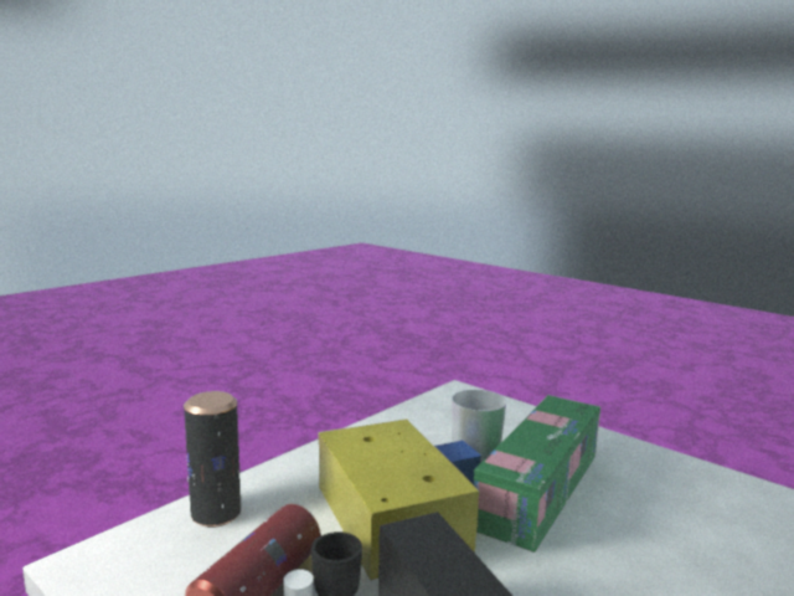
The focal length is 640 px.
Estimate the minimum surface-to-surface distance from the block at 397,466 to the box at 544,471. 1.5 centimeters
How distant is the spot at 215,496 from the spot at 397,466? 19.0 centimeters
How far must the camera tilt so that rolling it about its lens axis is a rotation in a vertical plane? 14°
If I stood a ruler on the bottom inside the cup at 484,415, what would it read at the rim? 8.1 centimeters
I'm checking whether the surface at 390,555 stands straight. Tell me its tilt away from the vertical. 0°
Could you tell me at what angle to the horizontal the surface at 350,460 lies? 0°
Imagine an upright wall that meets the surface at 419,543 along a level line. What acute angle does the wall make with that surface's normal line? 0°
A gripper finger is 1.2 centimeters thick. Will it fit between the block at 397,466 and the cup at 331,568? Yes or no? no
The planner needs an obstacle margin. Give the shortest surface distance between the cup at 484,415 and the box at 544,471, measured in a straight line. 2.3 centimeters
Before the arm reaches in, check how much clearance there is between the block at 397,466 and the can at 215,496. 9.2 centimeters
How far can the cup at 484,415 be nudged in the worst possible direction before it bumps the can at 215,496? 26.1 centimeters
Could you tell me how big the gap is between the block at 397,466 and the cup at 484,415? 5.8 centimeters
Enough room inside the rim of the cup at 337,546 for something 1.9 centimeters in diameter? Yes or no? yes
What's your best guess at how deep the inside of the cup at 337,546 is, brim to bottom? 3.3 centimeters
